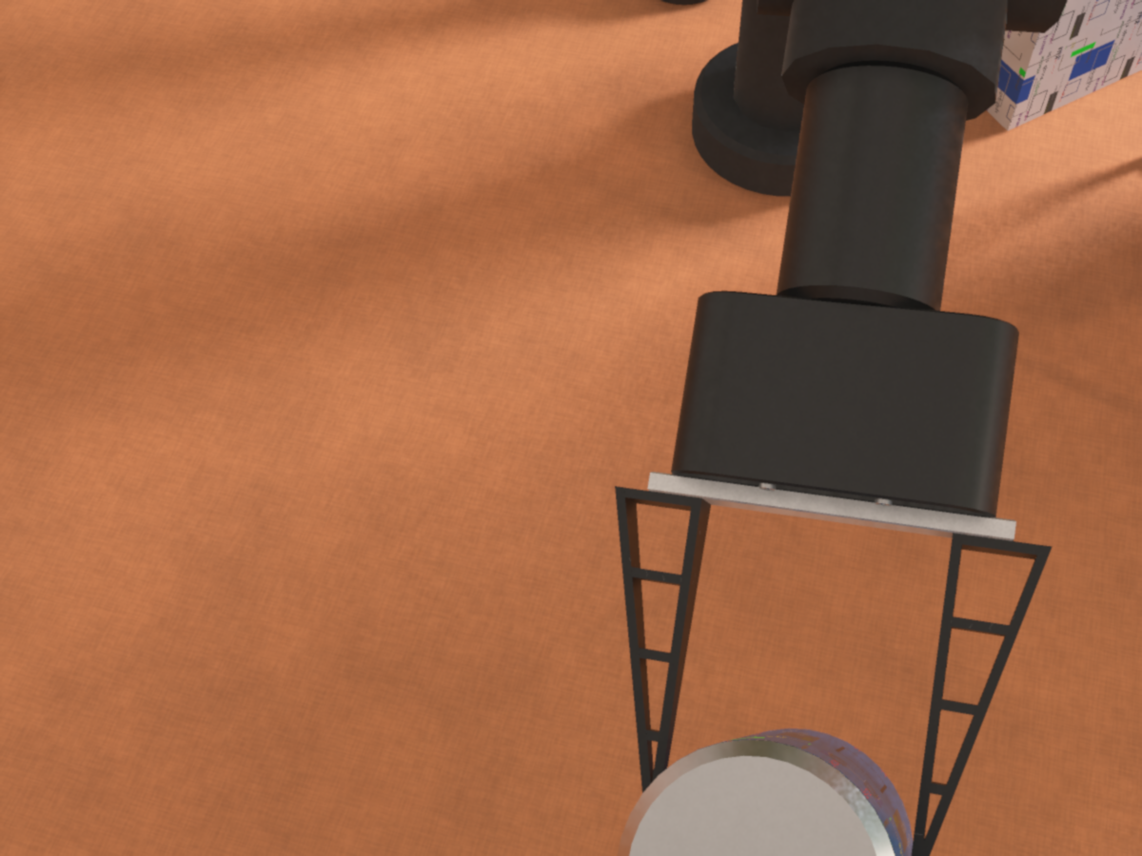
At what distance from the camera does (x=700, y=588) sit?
2.400 ft

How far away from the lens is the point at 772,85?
0.834 metres

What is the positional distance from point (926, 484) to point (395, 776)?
360mm

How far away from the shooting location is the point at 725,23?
966mm

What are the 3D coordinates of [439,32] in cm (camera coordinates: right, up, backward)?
(-8.9, 26.6, -96.7)

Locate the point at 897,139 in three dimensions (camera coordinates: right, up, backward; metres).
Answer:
(0.096, 0.085, -0.424)

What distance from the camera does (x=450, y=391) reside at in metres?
0.803

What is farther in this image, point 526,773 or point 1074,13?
point 1074,13

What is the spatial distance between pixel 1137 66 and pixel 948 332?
60.6cm

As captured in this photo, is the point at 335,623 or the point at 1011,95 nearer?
the point at 335,623

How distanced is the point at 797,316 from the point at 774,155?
17.51 inches

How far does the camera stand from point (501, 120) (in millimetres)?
920

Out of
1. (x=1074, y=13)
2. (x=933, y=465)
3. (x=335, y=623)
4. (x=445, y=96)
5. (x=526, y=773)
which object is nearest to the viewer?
(x=933, y=465)

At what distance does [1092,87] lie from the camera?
0.916 m

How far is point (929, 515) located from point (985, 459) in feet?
0.075

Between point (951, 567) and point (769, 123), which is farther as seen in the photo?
point (769, 123)

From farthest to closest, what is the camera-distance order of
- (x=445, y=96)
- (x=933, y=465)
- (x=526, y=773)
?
(x=445, y=96), (x=526, y=773), (x=933, y=465)

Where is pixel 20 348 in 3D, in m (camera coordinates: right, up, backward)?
(-0.316, 0.046, -0.826)

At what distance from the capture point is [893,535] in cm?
74.6

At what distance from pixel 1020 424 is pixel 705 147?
0.255 metres

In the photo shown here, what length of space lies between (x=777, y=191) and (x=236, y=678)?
16.75 inches

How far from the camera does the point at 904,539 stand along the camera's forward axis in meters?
0.745

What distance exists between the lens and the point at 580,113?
922 millimetres
